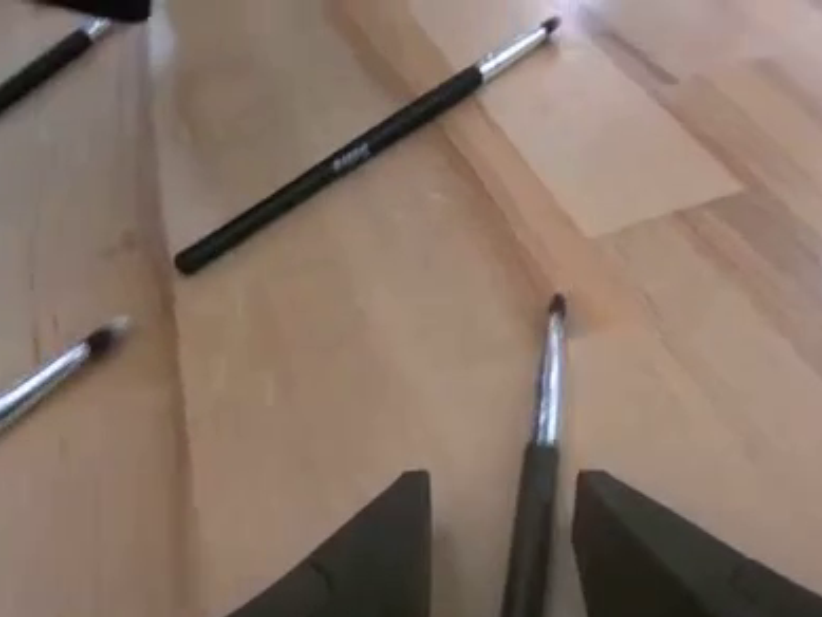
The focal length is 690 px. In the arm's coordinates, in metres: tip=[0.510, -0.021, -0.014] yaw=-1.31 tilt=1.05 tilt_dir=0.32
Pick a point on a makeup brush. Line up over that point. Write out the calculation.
Makeup brush: pixel (531, 518)
Where the gripper would land: (512, 499)
Gap right in the image ≈ 0.002 m
Gap up in the image ≈ -0.007 m
Image right, in the arm's axes = (cos(yaw), sin(yaw)) = (cos(-1.31), sin(-1.31)) = (0.258, -0.966)
Image up, in the arm's axes = (-sin(yaw), cos(yaw)) = (0.966, 0.258)
Move = gap right · image right + gap up · image up = 0.002 · (0.258, -0.966) + (-0.007) · (0.966, 0.258) = (-0.006, -0.004) m
New position = tip + move = (0.510, -0.021) + (-0.006, -0.004) = (0.504, -0.025) m
Length of the move = √((-0.006)² + (-0.004)²) = 0.007 m
Lined up before moving (within 0.02 m)? 0.007 < 0.02, so yes
